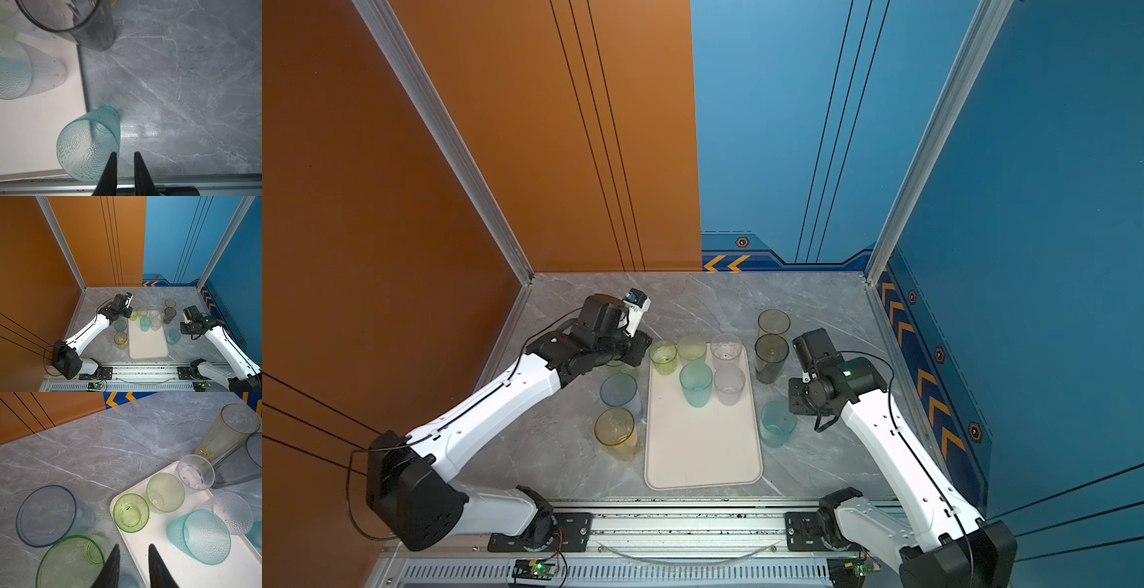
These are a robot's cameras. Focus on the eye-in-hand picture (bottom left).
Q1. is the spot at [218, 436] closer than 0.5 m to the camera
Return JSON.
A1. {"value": true}

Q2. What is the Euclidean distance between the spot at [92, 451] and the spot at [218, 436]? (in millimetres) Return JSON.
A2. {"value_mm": 348}

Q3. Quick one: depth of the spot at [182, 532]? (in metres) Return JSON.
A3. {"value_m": 0.179}

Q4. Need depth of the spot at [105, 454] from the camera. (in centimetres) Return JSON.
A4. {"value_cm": 35.8}

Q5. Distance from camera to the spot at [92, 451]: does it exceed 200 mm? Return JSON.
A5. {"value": true}

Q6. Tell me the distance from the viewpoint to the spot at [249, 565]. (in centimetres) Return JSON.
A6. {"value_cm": 26.5}

